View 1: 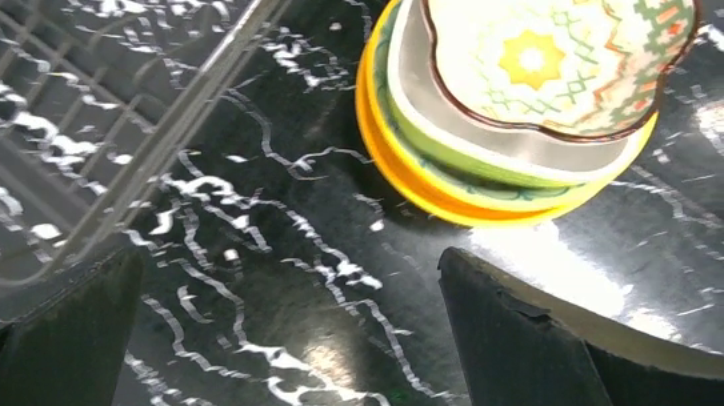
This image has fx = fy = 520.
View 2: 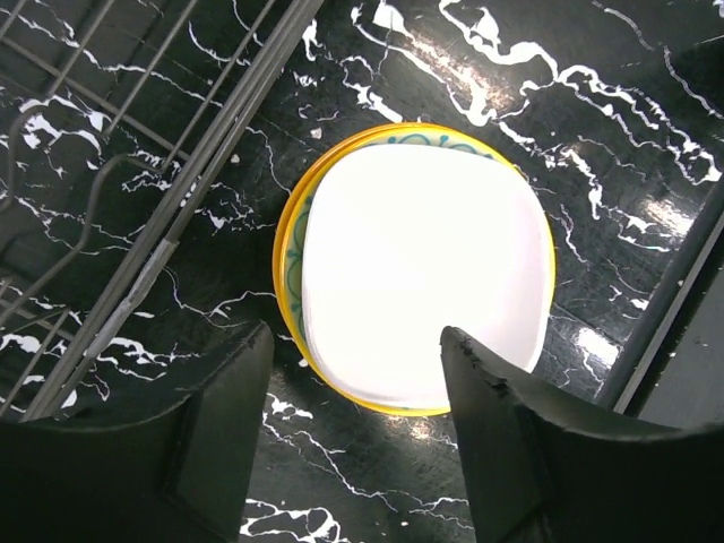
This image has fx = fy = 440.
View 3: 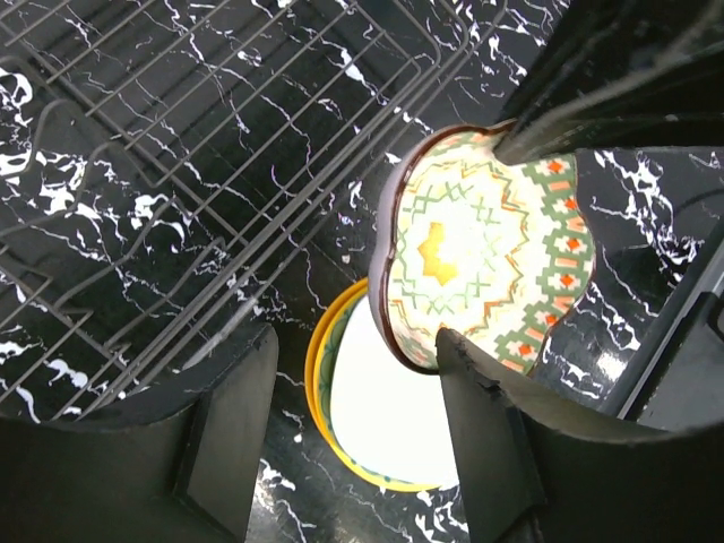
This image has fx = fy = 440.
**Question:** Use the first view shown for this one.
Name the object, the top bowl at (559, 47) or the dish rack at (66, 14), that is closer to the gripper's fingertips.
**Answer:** the top bowl

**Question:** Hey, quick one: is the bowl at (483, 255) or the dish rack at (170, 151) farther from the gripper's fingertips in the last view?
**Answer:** the dish rack

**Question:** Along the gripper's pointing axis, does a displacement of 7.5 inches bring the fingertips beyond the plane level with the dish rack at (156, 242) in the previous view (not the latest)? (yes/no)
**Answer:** yes

